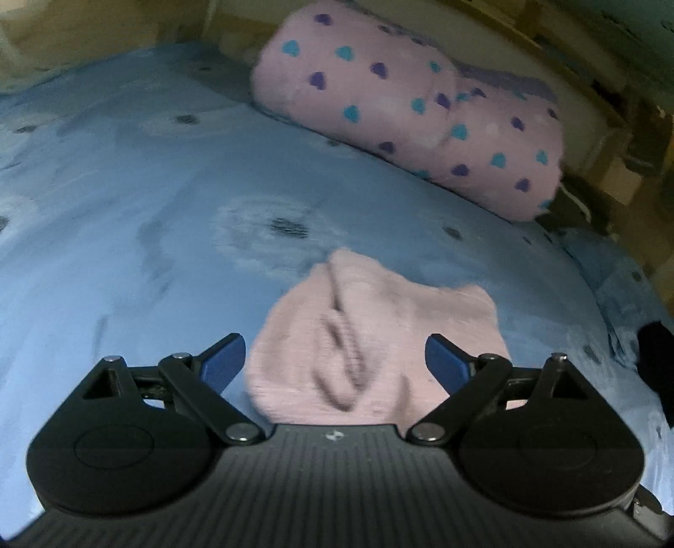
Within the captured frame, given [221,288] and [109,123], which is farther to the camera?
[109,123]

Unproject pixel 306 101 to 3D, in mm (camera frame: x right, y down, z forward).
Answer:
(-71, -386, 670)

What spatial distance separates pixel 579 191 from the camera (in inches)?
39.75

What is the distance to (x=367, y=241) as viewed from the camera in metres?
0.449

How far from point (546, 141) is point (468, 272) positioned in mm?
511

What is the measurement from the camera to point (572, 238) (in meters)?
0.866

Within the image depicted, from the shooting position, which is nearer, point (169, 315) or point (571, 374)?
point (571, 374)

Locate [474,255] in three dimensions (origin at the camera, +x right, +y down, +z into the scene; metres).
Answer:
(0.265, -0.021, 0.566)

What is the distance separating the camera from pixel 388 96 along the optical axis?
640 millimetres

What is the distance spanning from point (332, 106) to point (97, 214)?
56.1 cm

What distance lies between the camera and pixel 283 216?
413mm

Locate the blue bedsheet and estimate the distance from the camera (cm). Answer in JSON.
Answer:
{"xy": [127, 211], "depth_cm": 30.6}

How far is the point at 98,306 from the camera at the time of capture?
8.37 inches

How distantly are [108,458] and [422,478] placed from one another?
61 mm

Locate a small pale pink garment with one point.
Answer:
[362, 337]

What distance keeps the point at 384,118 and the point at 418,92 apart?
10.6cm

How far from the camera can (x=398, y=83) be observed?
2.068 feet

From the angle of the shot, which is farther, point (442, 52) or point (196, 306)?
point (442, 52)

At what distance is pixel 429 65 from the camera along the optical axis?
0.644 meters
